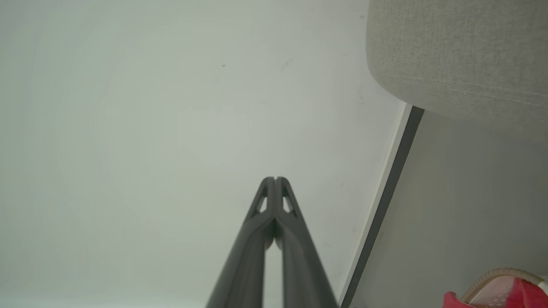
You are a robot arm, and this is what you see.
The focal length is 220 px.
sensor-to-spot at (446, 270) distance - 52.7 centimeters
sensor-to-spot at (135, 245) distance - 78.8 centimeters
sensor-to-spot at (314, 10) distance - 55.4 centimeters
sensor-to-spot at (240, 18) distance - 55.0 centimeters
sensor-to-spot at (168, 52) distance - 56.8 centimeters
